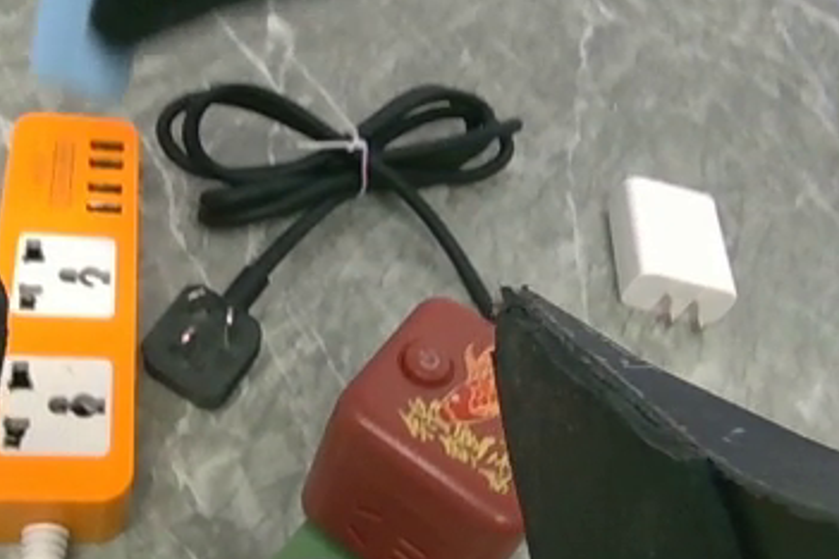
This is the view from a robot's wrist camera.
The remaining forward travel before the fingers are even with the blue plug is 0.095 metres.
The left/right displacement of the blue plug relative to the tool tip is 0.049 metres to the left.
